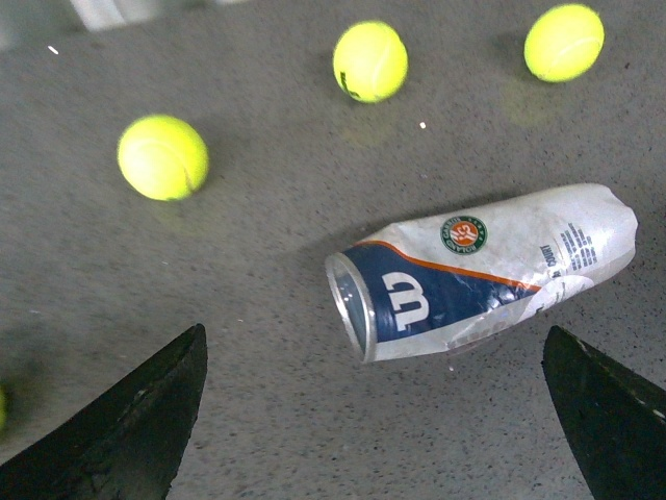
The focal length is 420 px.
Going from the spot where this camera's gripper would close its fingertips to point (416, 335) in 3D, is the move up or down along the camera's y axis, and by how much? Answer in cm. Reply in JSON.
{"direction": "down", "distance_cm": 2.6}

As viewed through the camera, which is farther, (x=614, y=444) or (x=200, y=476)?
(x=200, y=476)

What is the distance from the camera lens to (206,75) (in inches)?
16.62

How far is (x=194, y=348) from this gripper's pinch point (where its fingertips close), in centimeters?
4.1

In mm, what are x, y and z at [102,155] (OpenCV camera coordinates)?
(-210, -92, 377)

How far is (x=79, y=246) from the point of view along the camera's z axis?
337mm

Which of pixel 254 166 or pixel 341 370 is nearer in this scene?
pixel 341 370

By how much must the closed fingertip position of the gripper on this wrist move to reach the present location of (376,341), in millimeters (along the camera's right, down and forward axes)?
(17, 28, 139)

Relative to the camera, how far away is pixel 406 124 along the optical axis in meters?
0.40

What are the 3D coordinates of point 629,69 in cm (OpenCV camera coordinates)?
(30.7, -19.3, 42.6)

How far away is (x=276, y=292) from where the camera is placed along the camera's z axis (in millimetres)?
322

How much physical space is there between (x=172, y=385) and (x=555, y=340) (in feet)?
0.28

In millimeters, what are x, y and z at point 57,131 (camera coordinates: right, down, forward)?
(-259, -117, 389)

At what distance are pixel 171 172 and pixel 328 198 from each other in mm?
128

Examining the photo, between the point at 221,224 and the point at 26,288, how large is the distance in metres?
0.16

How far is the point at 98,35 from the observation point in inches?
17.60

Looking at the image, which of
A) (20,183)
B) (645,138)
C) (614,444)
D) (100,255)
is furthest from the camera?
(645,138)

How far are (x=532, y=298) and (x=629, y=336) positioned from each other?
113 millimetres

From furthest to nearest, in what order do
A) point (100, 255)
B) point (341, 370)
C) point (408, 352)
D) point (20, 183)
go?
point (20, 183) > point (100, 255) > point (341, 370) > point (408, 352)

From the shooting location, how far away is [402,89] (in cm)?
41.5

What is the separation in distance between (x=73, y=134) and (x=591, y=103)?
1.647 feet

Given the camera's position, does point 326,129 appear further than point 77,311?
Yes

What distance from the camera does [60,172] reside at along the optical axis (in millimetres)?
369

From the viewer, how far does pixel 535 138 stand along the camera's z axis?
38.9cm

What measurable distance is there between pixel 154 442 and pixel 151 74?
437 millimetres

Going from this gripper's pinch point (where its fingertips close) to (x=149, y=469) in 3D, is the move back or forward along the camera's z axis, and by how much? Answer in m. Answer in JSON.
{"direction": "back", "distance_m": 0.026}

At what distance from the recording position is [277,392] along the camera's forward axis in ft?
0.95
